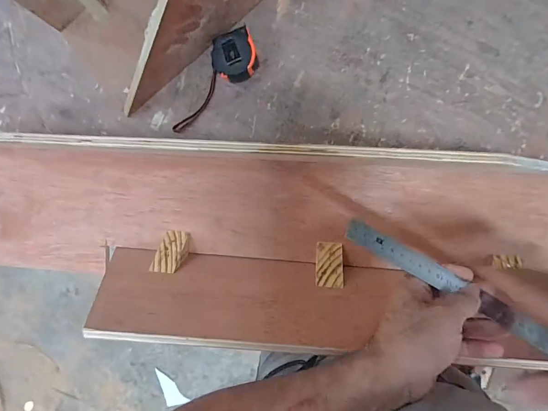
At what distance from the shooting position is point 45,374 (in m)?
1.346

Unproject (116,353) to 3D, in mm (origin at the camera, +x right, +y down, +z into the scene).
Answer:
(-661, 621, 1380)

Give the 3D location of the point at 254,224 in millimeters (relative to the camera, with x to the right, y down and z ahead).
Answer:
(-31, 30, 520)

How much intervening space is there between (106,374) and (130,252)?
46.15 inches

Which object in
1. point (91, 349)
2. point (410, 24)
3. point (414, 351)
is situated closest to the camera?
point (414, 351)

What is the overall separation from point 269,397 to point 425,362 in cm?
12.7

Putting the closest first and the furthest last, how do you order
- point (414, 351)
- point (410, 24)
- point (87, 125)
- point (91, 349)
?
1. point (414, 351)
2. point (410, 24)
3. point (87, 125)
4. point (91, 349)

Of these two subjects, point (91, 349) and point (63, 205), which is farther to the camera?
point (91, 349)

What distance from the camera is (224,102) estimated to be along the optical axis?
51.8 cm

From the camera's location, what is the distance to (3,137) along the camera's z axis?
38.1 centimetres

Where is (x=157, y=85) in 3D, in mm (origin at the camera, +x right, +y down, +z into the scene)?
(-179, -184, 504)

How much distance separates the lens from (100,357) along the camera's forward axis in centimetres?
137.3

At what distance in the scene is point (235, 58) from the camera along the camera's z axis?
466mm

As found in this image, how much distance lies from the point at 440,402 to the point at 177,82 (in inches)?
20.57

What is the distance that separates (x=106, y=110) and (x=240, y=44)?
24.5cm

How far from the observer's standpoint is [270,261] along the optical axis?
0.521m

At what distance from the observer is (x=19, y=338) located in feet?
4.558

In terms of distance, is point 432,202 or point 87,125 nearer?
point 432,202

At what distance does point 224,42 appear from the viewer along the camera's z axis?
1.529ft

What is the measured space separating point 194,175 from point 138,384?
1.255m

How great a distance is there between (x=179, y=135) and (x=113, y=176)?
0.408 ft

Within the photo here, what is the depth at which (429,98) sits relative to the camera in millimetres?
484

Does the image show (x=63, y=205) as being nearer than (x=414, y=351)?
No
